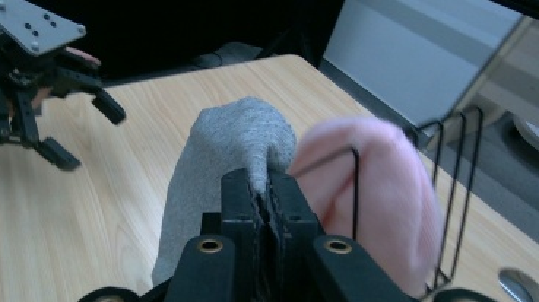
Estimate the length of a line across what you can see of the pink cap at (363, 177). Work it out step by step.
True span ≈ 13.5 cm
Edge pixels: (329, 121), (426, 281)
Span in the image = √((426 - 329)² + (281 - 121)²) = 187 px
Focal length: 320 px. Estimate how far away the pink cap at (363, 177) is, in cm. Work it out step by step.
Distance from the camera = focal length × true span / span in the image = 320 × 13.5 / 187 = 23.1 cm
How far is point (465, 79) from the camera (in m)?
1.23
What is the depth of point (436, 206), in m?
0.21
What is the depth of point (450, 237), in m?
0.40
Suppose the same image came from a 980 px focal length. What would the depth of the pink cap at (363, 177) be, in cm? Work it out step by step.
Distance from the camera = focal length × true span / span in the image = 980 × 13.5 / 187 = 70.7 cm
